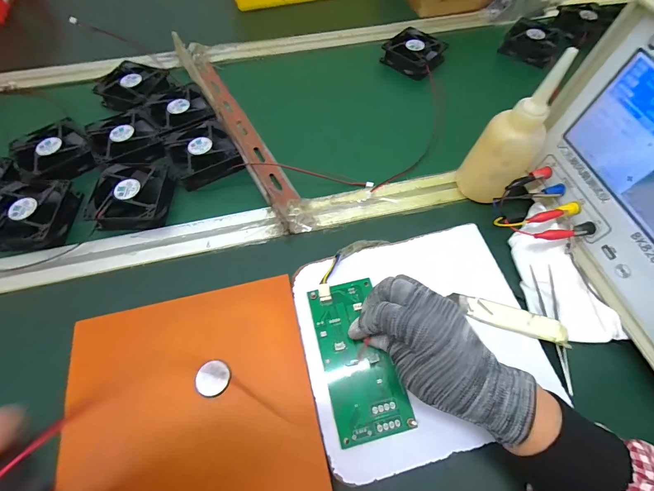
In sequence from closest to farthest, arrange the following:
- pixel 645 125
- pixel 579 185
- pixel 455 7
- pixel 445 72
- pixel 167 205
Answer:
pixel 645 125, pixel 579 185, pixel 167 205, pixel 445 72, pixel 455 7

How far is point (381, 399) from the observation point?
26.8 cm

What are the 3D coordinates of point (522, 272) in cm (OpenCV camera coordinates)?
(20.8, 2.9, 33.4)

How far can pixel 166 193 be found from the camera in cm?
37.4

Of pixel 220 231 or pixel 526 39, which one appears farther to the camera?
pixel 526 39

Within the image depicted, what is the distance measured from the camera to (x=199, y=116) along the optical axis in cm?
42.6

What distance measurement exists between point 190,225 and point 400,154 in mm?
351

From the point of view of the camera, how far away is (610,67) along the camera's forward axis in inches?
10.54

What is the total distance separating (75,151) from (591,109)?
57.2 centimetres

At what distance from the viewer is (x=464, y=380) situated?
0.219 m

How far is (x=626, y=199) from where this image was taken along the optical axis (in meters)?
0.280

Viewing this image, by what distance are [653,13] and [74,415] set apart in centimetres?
54.0

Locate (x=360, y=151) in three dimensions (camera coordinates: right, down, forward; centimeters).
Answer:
(5.5, -15.6, 52.1)

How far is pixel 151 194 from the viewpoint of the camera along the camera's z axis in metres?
0.368

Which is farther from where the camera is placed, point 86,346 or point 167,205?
point 167,205

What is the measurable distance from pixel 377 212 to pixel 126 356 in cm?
29.4

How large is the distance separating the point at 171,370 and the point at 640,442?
0.374m

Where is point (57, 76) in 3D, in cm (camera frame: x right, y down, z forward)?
(-41.3, -25.9, 48.0)

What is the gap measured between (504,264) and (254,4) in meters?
0.595

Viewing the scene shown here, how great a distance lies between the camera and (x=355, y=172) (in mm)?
522

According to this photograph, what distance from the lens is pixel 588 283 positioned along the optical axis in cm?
31.8

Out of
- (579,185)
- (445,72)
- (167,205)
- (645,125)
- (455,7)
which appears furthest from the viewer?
(455,7)

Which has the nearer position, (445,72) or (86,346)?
(86,346)
